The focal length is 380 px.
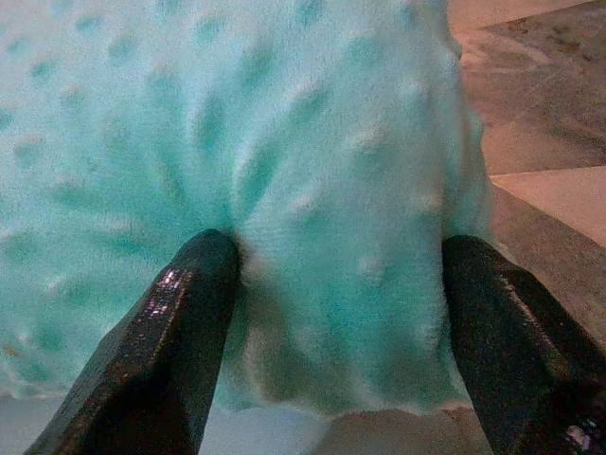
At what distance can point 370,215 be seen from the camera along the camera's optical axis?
3.32 inches

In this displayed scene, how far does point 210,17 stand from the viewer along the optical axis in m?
0.097

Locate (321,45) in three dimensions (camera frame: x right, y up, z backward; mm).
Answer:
(4, 43, -91)

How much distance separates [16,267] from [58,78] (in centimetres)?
5.3

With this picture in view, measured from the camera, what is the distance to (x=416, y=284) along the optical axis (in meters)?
0.085

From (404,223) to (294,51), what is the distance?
48 millimetres

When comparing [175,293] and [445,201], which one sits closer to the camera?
[175,293]

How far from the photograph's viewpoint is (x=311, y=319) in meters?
0.092

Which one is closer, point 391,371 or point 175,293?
point 175,293

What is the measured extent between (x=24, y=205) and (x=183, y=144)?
0.047m

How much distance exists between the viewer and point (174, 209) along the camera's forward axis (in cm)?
10.0

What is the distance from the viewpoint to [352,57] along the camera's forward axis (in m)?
0.090

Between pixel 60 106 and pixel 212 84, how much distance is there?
0.149 feet

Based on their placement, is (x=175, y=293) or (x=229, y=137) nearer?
(x=175, y=293)

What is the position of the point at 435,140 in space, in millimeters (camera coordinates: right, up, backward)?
(31, 20, -91)

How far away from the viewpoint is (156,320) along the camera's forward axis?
6.5 cm

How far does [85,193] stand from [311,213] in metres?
0.062

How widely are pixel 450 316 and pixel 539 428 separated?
1.16 inches

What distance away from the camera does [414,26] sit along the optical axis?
9.6 cm

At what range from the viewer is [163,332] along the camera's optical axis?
0.207 ft

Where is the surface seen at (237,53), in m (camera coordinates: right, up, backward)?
(-0.017, 0.042, -0.093)
